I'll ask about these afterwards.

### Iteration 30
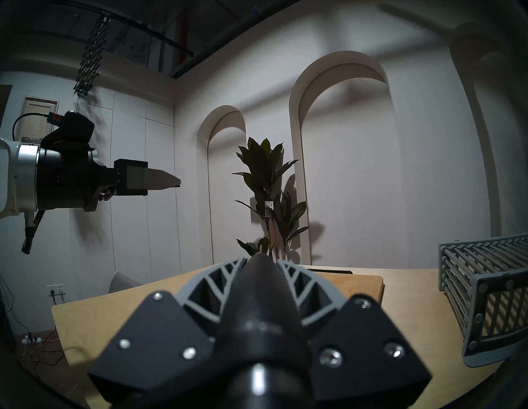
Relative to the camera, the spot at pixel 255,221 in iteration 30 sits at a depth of 1.93 m.
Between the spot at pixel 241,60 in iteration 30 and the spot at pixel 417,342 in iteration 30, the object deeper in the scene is the spot at pixel 241,60 in iteration 30.

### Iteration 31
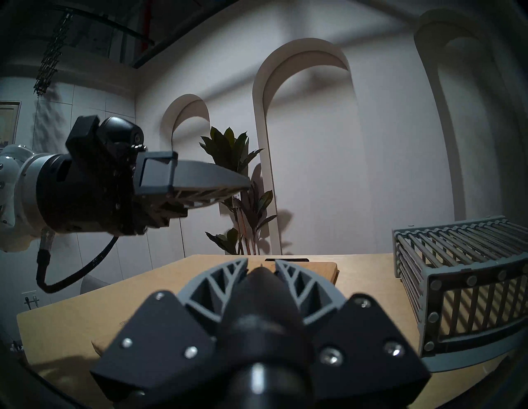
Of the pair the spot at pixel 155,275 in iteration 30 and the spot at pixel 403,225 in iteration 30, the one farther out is the spot at pixel 155,275 in iteration 30.
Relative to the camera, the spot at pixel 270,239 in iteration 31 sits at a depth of 1.69 m.
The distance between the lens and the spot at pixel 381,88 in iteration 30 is 1.47 m.
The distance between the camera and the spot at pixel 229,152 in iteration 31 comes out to 1.50 m.
